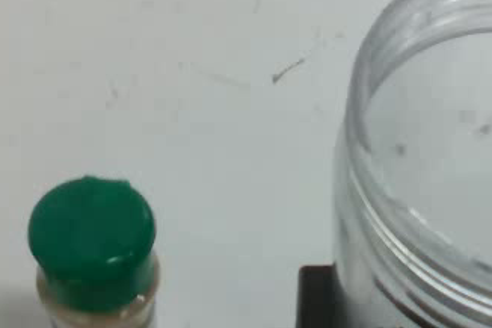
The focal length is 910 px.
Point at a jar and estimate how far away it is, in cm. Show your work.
Location: (92, 225)
Edge pixels: (44, 304), (157, 285)
Size in pixels = √((157 − 44)² + (304 − 285)²) = 115 px
True size ≈ 3.4 cm
Depth = focal length × true size / size in pixels = 910 × 3.4 / 115 = 26.9 cm
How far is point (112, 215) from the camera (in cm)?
26.8
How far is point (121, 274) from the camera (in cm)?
26.3
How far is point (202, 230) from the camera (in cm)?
38.9
